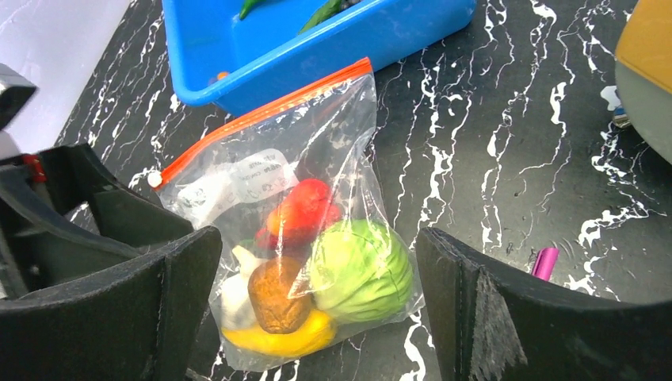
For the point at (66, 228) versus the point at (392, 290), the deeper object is the point at (392, 290).
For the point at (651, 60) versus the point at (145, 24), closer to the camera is the point at (651, 60).
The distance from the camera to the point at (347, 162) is 12.9 inches.
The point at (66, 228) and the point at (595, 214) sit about 16.9 inches from each other.
